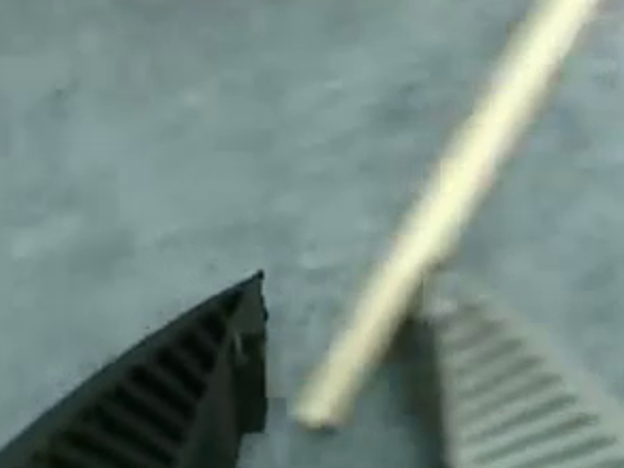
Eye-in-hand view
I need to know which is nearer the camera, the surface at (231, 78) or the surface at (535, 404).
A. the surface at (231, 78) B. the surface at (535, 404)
B
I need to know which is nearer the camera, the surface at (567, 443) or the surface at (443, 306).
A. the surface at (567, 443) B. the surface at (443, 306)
A
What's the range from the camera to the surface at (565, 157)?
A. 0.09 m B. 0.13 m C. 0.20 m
B
